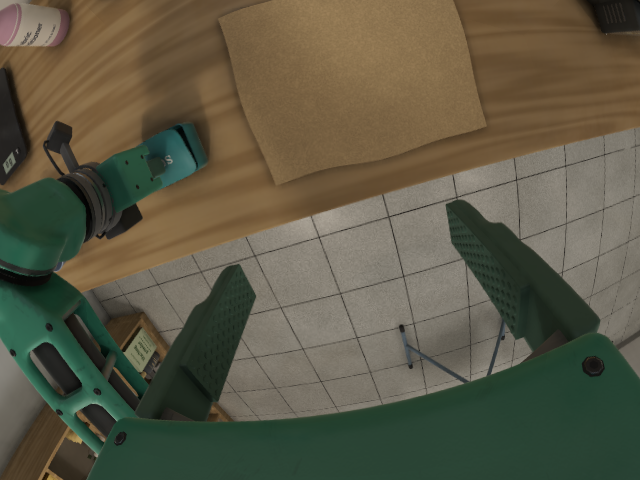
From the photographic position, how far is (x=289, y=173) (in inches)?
15.33

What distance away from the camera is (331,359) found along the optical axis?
173.3cm

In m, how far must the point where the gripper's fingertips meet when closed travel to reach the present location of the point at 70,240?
0.209

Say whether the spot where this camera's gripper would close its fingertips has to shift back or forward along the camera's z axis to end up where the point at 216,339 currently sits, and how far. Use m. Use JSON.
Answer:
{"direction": "back", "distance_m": 0.034}

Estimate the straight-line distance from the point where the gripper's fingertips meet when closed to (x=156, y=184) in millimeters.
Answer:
210

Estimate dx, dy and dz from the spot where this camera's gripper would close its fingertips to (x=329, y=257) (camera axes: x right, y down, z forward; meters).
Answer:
(0.033, 0.076, 1.282)

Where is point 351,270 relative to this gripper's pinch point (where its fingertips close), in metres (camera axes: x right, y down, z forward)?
(0.140, 0.141, 1.307)

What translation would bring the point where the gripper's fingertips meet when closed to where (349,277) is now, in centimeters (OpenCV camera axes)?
(13.3, 17.7, 132.5)

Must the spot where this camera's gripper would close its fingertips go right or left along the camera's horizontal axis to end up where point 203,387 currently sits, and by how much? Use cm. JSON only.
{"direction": "left", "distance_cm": 5.3}

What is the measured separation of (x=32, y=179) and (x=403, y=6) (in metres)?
0.719

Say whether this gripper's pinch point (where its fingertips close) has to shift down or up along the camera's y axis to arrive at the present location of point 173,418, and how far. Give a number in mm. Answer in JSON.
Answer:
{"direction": "down", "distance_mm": 45}

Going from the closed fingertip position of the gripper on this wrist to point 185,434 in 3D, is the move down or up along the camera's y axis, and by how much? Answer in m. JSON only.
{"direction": "down", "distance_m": 0.032}

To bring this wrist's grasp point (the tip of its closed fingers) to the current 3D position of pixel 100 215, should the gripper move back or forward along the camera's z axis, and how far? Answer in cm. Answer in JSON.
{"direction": "forward", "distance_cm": 6.5}

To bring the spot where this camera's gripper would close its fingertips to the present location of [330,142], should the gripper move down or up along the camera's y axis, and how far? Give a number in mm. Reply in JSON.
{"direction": "up", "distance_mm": 130}

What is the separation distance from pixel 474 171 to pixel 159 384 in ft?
4.565

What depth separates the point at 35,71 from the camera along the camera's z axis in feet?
1.035

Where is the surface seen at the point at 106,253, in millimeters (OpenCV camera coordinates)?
(-401, 25, 470)

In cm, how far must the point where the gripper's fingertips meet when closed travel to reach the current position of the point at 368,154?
26.0

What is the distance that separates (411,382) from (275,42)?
80.07 inches

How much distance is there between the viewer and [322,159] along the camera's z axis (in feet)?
1.244
